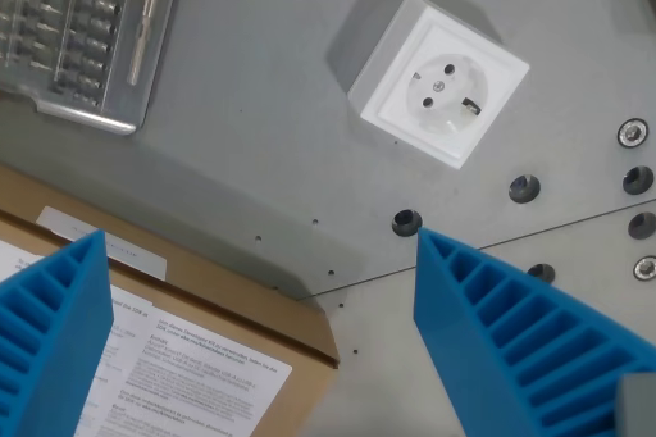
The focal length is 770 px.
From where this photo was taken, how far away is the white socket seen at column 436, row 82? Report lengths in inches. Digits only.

15.5

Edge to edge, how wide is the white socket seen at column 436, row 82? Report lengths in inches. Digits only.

2.8

